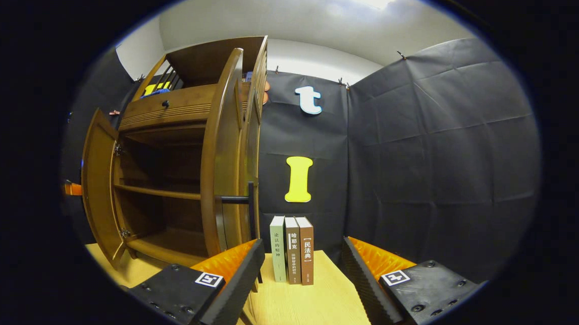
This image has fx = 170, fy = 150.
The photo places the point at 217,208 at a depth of 12.3 centimetres.
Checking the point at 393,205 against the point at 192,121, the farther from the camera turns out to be the point at 393,205.
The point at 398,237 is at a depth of 60.3 centimetres.
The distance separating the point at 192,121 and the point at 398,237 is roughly 102.3 centimetres.
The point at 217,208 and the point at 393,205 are 85.6 centimetres apart.
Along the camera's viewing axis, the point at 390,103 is 79.7 centimetres out.
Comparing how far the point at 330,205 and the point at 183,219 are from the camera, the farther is the point at 330,205.
